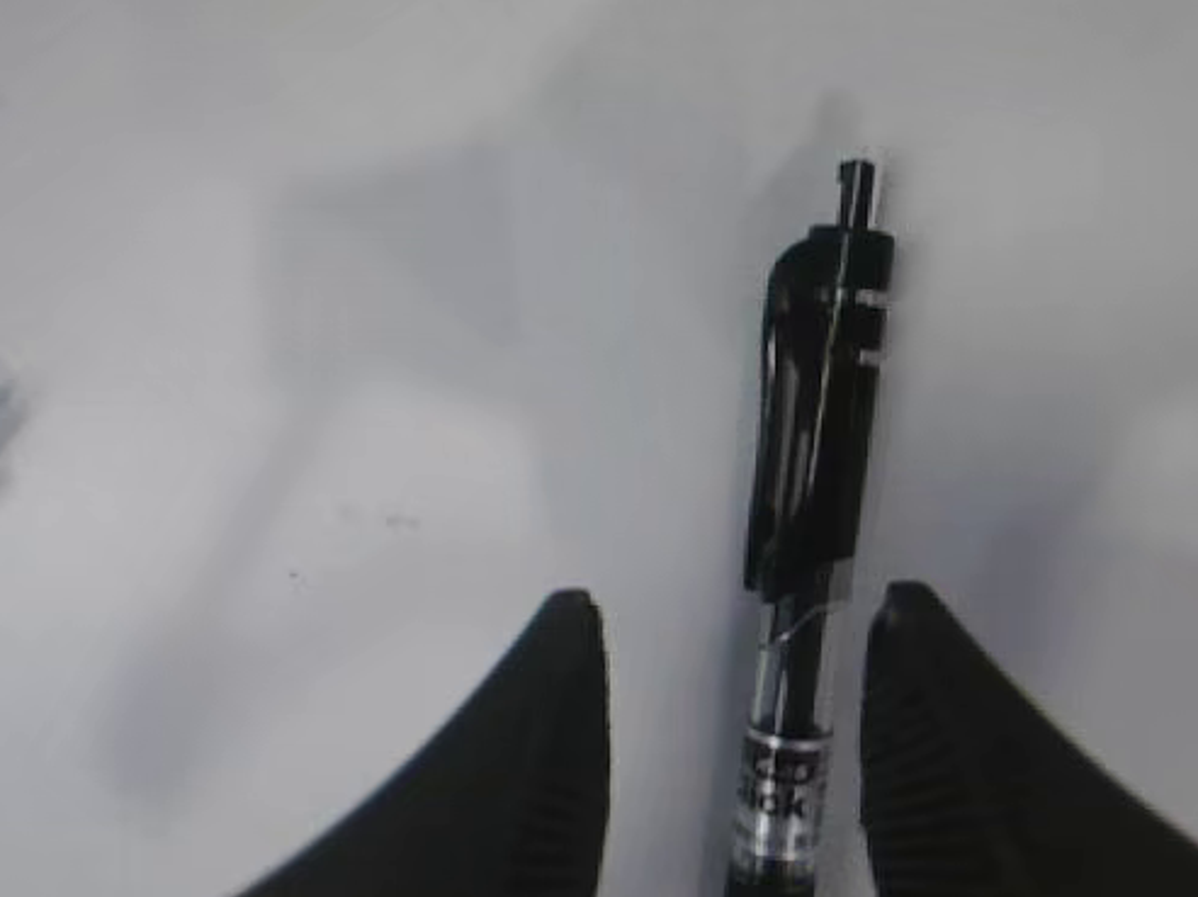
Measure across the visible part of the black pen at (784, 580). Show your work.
Real span ≈ 1.4 cm
Endpoints: (743, 575), (847, 588)
Span in the image = sqrt((847 - 743)^2 + (588 - 575)^2) = 105 px
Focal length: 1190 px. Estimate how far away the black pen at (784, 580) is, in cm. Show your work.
Distance = focal length * real span / span in the image = 1190 * 1.4 / 105 = 15.9 cm
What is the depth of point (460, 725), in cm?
9.0
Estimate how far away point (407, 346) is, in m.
0.161
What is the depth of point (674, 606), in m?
0.163
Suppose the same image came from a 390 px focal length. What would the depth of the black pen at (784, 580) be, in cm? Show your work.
Distance = focal length * real span / span in the image = 390 * 1.4 / 105 = 5.2 cm
